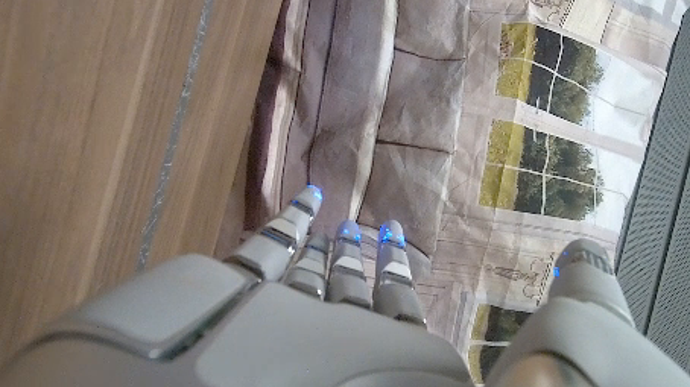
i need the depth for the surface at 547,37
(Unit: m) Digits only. 0.633
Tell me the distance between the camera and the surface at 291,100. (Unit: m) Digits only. 0.643
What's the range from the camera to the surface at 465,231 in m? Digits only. 0.620
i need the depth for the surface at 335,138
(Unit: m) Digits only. 0.656
